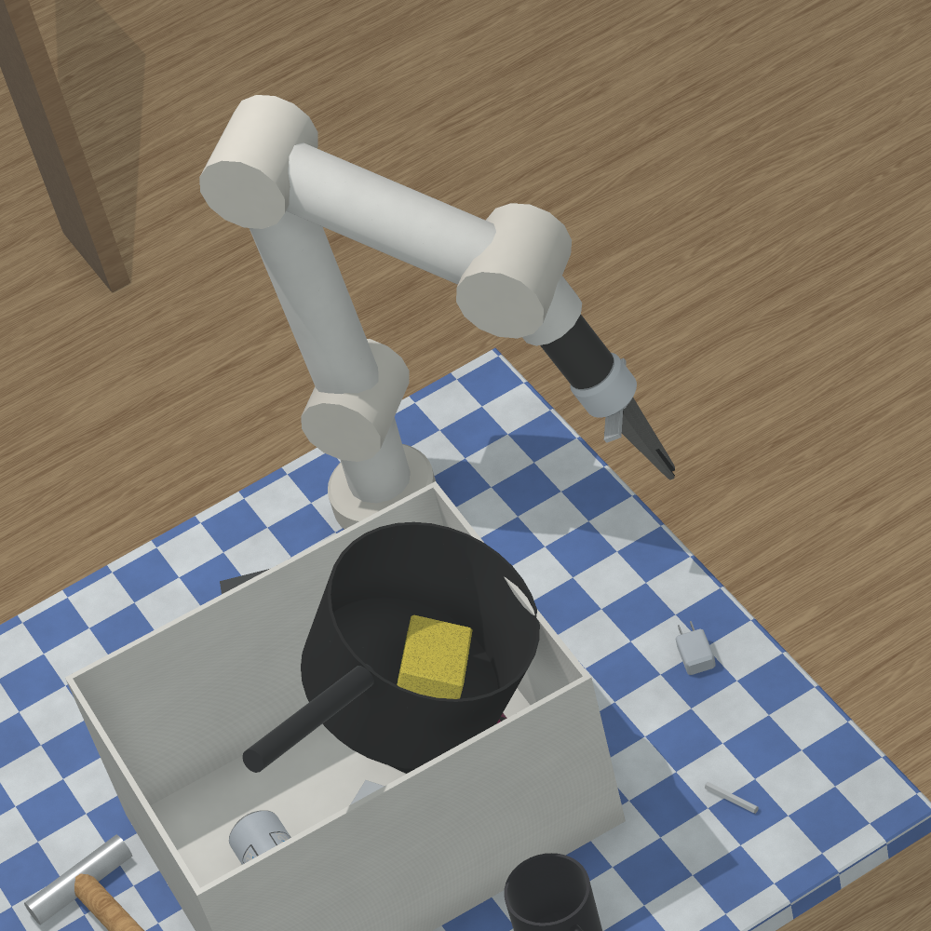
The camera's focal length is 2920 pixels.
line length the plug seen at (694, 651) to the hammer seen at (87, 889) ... 2.1 feet
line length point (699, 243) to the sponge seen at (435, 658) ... 6.2 feet
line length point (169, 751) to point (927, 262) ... 6.2 feet
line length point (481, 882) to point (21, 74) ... 6.7 feet
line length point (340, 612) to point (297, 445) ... 5.2 feet
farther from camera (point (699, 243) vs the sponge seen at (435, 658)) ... point (699, 243)
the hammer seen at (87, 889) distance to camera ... 9.2 feet
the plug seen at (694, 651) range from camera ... 9.4 feet
